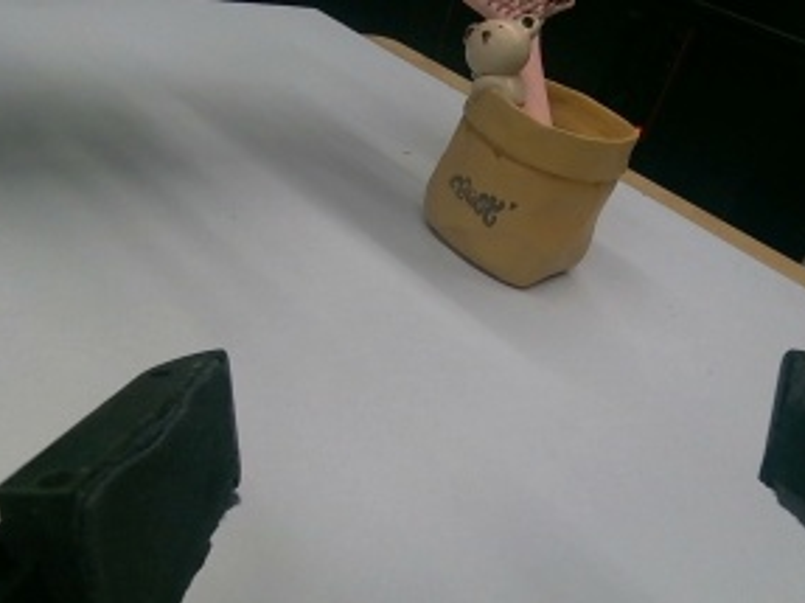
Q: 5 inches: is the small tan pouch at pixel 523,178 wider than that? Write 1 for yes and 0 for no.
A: 0
